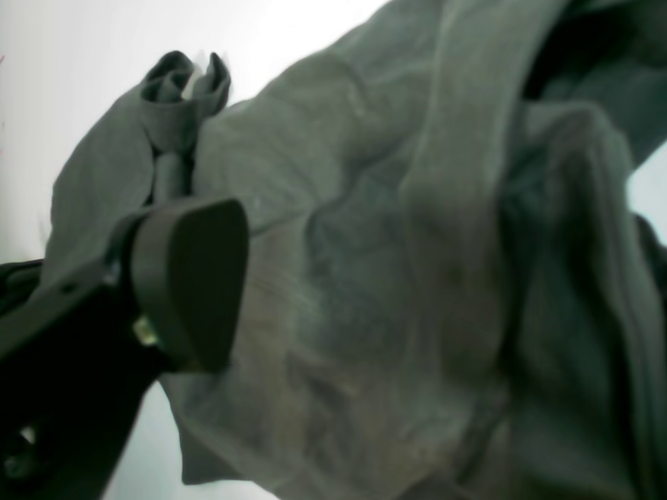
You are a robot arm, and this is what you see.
A string stretched from the point at (174, 318) to the point at (129, 492) would measure 35.3 centimeters.
From the camera, the point at (129, 492) is more distant than the point at (174, 318) by 27.6 centimeters.
Measured from the camera, the point at (126, 84) is 37.6 centimeters away.
The depth of the point at (112, 451) is 7.2 centimeters.
The point at (143, 461) sits 33.4 centimeters from the camera.
